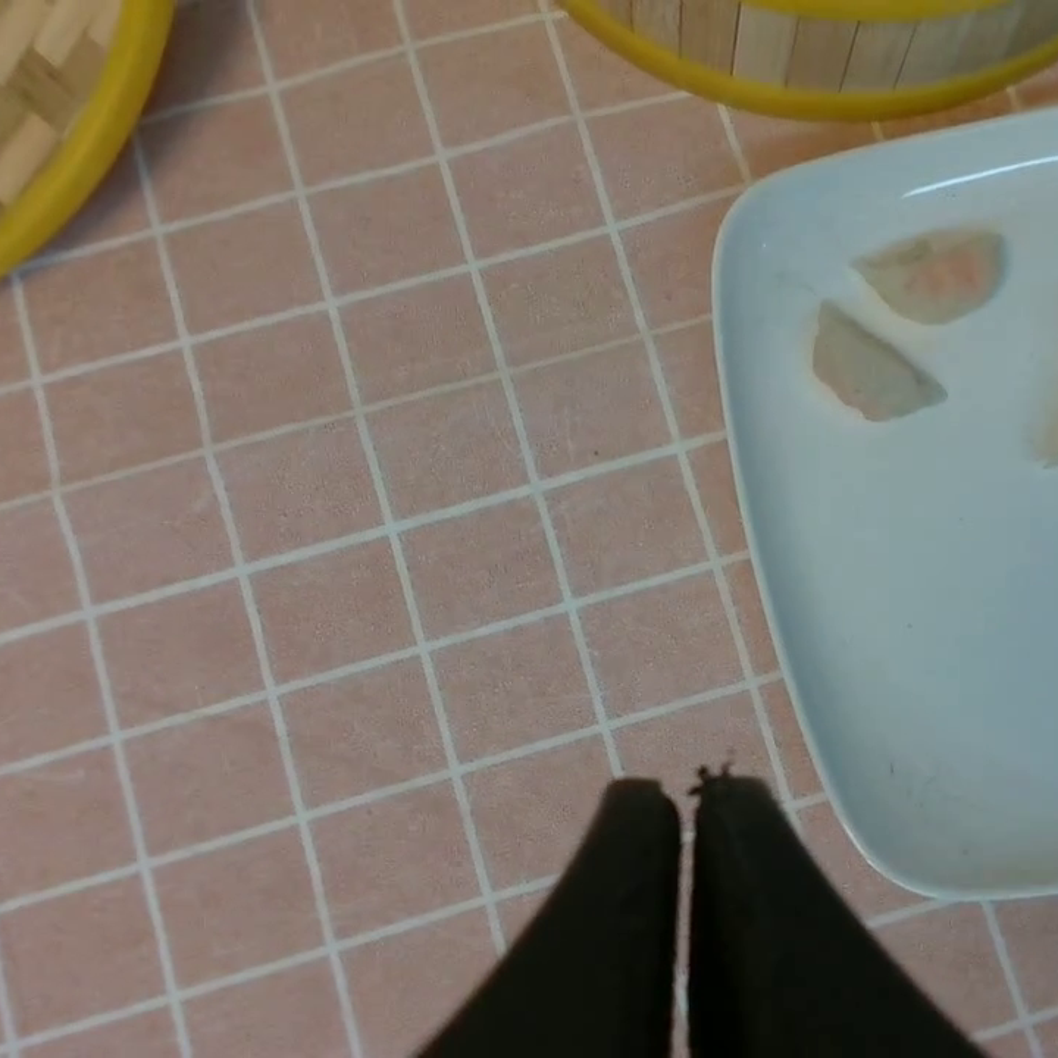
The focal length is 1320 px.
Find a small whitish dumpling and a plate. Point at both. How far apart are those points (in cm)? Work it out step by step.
Small whitish dumpling: pixel (879, 384), depth ≈ 41.9 cm
Plate: pixel (977, 578), depth ≈ 41.2 cm
Difference across the image ≈ 6.8 cm
Depth difference = 41.9 - 41.2 = 0.7 cm
Straight-line distance = sqrt(difference across the image^2 + depth difference^2) = sqrt(6.8^2 + 0.7^2) = 6.8 cm
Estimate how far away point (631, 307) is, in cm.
43.1
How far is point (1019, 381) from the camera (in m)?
0.42
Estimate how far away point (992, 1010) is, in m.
0.39
